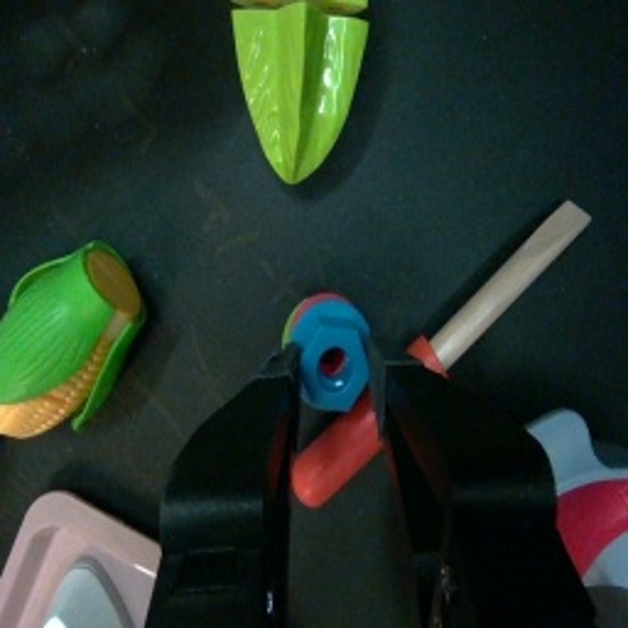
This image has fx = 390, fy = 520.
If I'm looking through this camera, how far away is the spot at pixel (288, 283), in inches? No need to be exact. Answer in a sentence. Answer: The spot at pixel (288, 283) has a depth from the camera of 7 inches.
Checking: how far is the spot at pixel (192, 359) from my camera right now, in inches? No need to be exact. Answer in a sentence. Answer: From the look of it, the spot at pixel (192, 359) is 7 inches from the camera.
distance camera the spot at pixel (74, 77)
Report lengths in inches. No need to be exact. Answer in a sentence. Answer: From where the picture was taken, the spot at pixel (74, 77) is about 6 inches away.
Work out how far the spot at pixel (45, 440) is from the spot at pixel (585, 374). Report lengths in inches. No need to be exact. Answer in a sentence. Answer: As the crow flies, the spot at pixel (45, 440) to the spot at pixel (585, 374) is 10 inches.
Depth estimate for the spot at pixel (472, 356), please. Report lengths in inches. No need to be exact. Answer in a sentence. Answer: Along the camera's viewing axis, the spot at pixel (472, 356) is 7 inches out.
